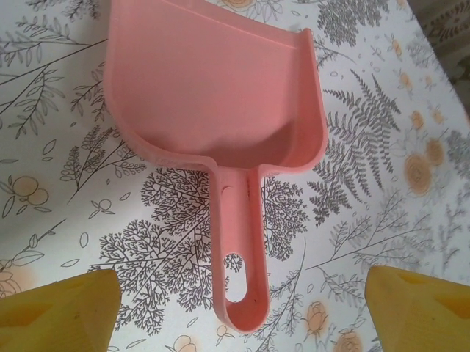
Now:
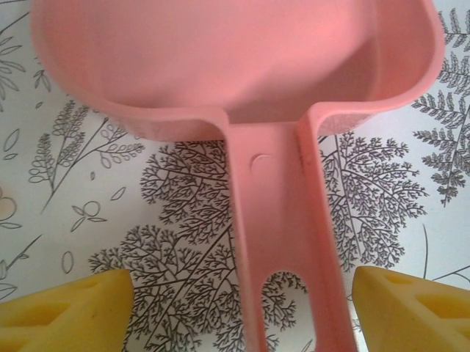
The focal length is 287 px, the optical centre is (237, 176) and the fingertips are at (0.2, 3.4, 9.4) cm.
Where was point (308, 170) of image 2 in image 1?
[253, 200]
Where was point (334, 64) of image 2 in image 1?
[269, 133]
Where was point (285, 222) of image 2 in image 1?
[238, 227]
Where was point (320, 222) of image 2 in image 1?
[257, 230]
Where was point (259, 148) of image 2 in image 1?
[228, 183]
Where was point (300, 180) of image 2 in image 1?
[247, 204]
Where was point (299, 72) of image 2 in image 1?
[249, 134]
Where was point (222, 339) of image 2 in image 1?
[183, 297]
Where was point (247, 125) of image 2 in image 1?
[222, 168]
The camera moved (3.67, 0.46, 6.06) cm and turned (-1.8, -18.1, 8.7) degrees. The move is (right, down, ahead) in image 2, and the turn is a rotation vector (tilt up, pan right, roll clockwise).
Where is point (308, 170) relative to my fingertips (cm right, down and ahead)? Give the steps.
In image 1: (253, 200)
Lens distortion: small
With the camera's turn undone = (253, 200) rotated by (1.8, 18.1, -8.7) degrees = (351, 182)
Disparity in x = 351 − 308 = 43 px
Pixels from centre = 351 − 237 = 114 px
Depth = (focal length × move right − pixels from centre × move ahead) / disparity = (287 × 3.67 − 114 × 6.06) / 43 = (1053.29 − 690.84) / 43 = 362.45 / 43 = 8.4 cm
Right of the camera = (x − centre x) × depth / focal length = (308 − 237) × 8.4 / 287 = 2.1 cm
Down from the camera = (y − centre y) × depth / focal length = (170 − 176) × 8.4 / 287 = -0.2 cm
From the fingertips = (right, down, depth) − fingertips = (2.1, -0.2, 8.4) − (0.2, 3.4, 9.4) = (1.9, -3.6, -1.0) cm
Between the fingers? no
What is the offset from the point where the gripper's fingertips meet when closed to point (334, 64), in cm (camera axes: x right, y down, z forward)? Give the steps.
In image 1: (269, 133)
Lens distortion: small
With the camera's turn undone = (269, 133) rotated by (1.8, 18.1, -8.7) degrees = (359, 107)
Disparity in y = 107 − 64 = 43 px
Pixels from centre = 107 − 176 = -69 px
Depth = (focal length × move down − pixels from centre × move ahead) / disparity = (287 × 0.46 − (-69) × 6.06) / 43 = (132.02 − (-418.14)) / 43 = 550.16 / 43 = 12.8 cm
Right of the camera = (x − centre x) × depth / focal length = (334 − 237) × 12.8 / 287 = 4.3 cm
Down from the camera = (y − centre y) × depth / focal length = (64 − 176) × 12.8 / 287 = -5.0 cm
From the fingertips = (right, down, depth) − fingertips = (4.3, -5.0, 12.8) − (0.2, 3.4, 9.4) = (4.1, -8.4, 3.4) cm
Between the fingers? no
